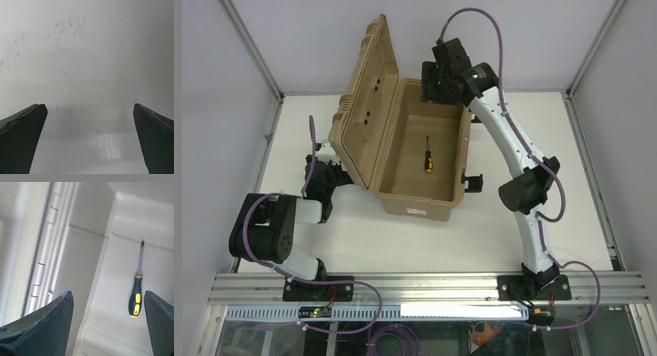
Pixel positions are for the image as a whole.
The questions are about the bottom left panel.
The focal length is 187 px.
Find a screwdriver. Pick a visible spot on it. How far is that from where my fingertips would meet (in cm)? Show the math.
Where the fingertips would meet: at (109, 293), depth ≈ 14.9 cm
Screwdriver: at (135, 291), depth ≈ 39.2 cm
Ahead = object depth - fingertip depth = 39.2 - 14.9 = 24.3 cm
Right of the fingertips ≈ 5.4 cm
Down from the fingertips ≈ 2.5 cm
Distance = sqrt(ahead^2 + right^2 + down^2) = sqrt(24.3^2 + 5.4^2 + 2.5^2) = 25.0 cm
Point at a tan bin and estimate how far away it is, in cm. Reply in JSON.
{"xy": [169, 218], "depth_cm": 37.0}
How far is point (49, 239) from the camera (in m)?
0.253
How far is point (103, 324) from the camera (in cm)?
42.7
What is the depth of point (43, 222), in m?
0.244
